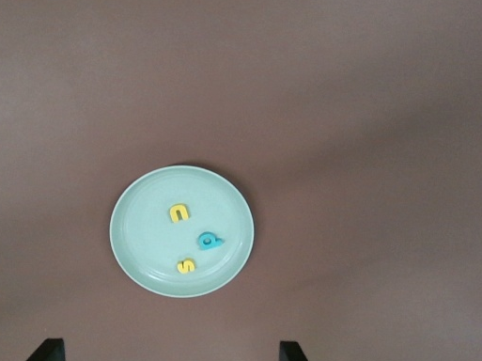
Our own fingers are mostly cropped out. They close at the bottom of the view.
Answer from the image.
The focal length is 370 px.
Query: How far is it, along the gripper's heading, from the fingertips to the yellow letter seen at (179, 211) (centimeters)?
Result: 35.0 cm
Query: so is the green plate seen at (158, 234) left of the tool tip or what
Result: Yes
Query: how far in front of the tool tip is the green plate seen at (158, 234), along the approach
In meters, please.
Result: 0.361 m
